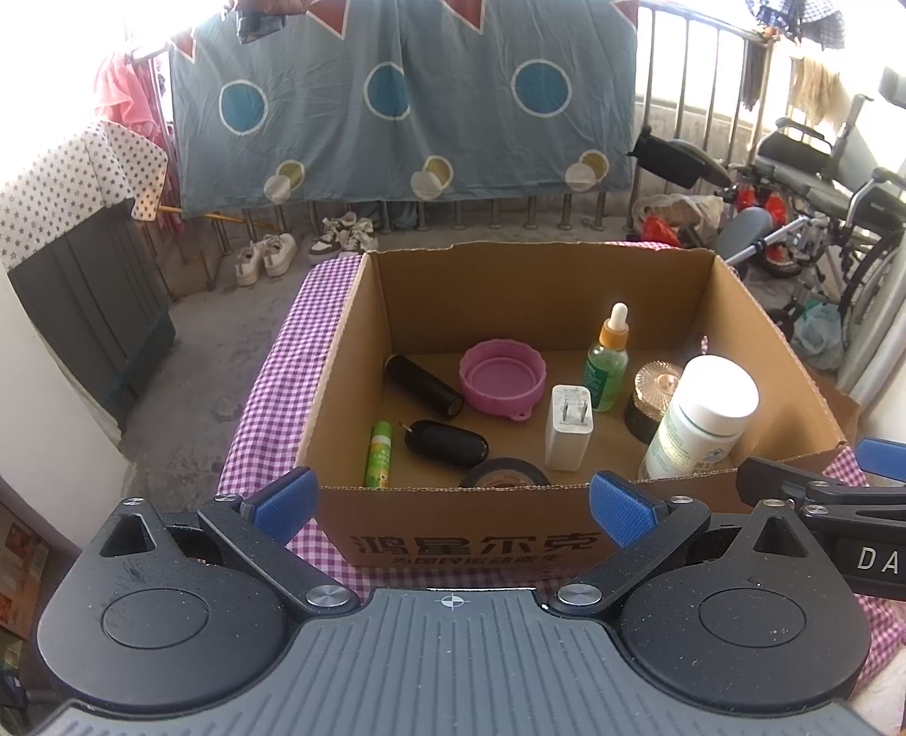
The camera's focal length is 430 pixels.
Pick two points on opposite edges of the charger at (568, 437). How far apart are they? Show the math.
Physical size ≈ 5.9 cm
Edges: (565, 470), (573, 385)
Size in pixels = sqrt((573 - 565)^2 + (470 - 385)^2) = 85 px
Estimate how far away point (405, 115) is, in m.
1.218
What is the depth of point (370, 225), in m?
1.381
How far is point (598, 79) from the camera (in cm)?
112.1
